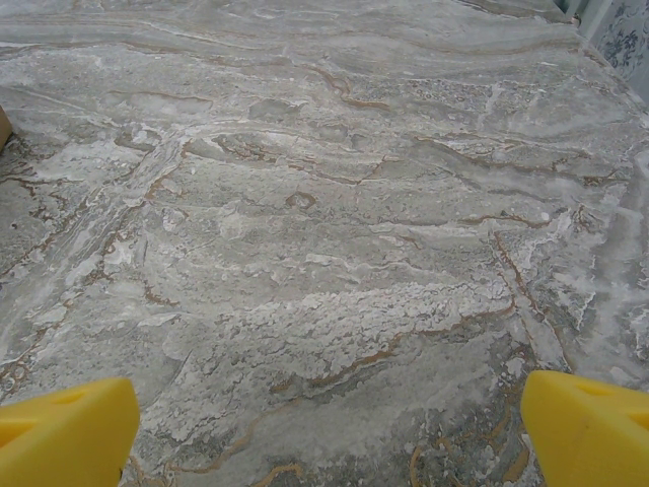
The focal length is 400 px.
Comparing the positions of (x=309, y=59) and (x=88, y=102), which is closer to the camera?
(x=88, y=102)

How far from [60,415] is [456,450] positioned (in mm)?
120

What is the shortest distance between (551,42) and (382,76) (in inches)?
5.94

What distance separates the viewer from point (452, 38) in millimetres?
308

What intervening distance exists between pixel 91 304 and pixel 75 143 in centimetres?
11.0

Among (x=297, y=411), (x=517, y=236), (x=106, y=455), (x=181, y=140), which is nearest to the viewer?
(x=106, y=455)

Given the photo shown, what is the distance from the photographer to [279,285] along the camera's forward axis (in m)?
0.171

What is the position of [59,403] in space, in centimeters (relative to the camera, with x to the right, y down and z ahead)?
(-5.3, 3.1, 7.7)

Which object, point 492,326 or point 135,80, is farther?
point 135,80

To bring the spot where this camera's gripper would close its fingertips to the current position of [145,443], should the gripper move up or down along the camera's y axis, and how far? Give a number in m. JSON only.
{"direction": "down", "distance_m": 0.032}

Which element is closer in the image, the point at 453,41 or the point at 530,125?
the point at 530,125

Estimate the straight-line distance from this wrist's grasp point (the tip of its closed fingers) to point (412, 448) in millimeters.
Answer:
61

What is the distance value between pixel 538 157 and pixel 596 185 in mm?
33

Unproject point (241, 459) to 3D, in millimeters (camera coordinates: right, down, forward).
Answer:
(-28, 72, 131)

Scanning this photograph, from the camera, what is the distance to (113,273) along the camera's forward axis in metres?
0.172

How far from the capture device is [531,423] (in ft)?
0.299

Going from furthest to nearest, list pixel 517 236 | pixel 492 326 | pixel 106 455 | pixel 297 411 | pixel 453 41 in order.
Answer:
pixel 453 41
pixel 517 236
pixel 492 326
pixel 297 411
pixel 106 455

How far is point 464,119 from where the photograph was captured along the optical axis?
246 mm

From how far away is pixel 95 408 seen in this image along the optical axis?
0.079 metres

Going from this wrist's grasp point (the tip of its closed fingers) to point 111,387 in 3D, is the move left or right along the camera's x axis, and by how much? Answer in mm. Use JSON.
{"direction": "left", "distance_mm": 48}

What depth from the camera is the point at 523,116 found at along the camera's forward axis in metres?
0.250

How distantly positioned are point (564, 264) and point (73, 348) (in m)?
0.213

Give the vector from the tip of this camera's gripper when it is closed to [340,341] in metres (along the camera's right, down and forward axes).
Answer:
(0.005, 0.003, 0.064)

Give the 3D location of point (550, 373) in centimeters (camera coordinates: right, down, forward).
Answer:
(4.9, 2.8, 8.6)

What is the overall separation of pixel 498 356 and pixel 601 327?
4.9 cm

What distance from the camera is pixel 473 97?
26.1 cm

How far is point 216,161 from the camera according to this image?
21.6cm
